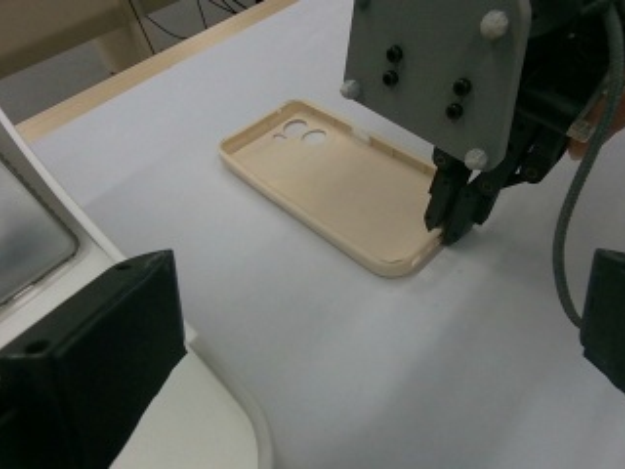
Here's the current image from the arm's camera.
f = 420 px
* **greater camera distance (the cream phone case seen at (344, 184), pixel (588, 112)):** The cream phone case seen at (344, 184)
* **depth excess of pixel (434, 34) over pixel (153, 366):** 1 inch
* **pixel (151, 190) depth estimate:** 12 inches
